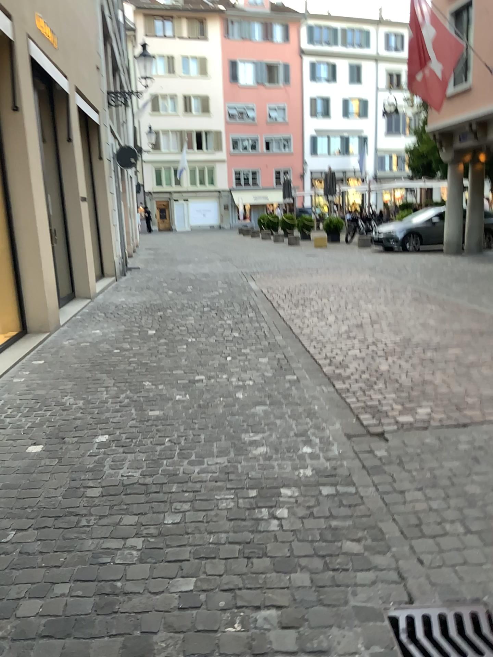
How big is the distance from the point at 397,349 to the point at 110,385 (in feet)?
8.29

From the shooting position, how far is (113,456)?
313 centimetres

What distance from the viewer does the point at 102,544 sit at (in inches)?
89.6

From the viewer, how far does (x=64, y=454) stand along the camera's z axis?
3184 millimetres

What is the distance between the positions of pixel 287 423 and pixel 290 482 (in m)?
0.82

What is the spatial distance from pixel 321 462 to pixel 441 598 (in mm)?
1123

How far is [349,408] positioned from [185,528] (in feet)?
5.99

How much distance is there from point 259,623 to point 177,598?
0.32 m

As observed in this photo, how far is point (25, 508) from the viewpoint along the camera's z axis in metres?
2.56

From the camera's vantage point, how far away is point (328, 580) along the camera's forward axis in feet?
6.68

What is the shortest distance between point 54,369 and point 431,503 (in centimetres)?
354

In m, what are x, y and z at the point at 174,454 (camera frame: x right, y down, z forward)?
(-0.41, 0.76, 3.15)

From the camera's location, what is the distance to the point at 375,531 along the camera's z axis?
2342 mm

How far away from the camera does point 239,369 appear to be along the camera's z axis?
15.5 feet

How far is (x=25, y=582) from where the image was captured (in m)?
2.04

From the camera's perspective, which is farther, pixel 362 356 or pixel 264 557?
pixel 362 356

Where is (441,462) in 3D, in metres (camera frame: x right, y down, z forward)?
(1.05, 0.76, 2.94)

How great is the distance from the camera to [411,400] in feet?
13.0

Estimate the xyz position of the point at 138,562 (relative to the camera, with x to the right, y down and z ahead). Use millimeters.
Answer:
(-420, 946, 2152)
